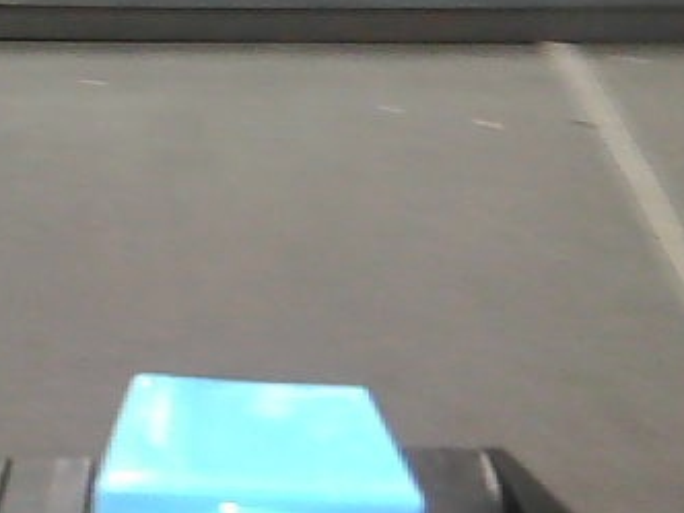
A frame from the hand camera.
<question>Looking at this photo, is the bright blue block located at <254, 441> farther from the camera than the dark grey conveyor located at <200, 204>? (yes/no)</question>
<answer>no</answer>
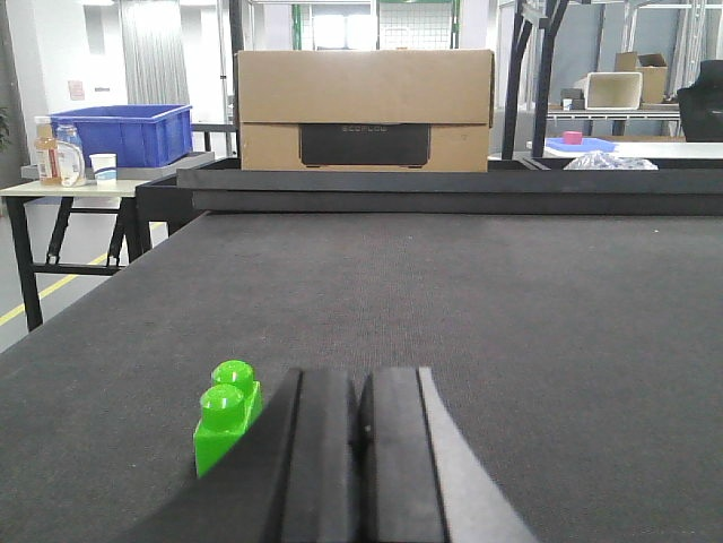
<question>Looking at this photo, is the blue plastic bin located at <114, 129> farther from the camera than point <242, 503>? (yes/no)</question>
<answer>yes</answer>
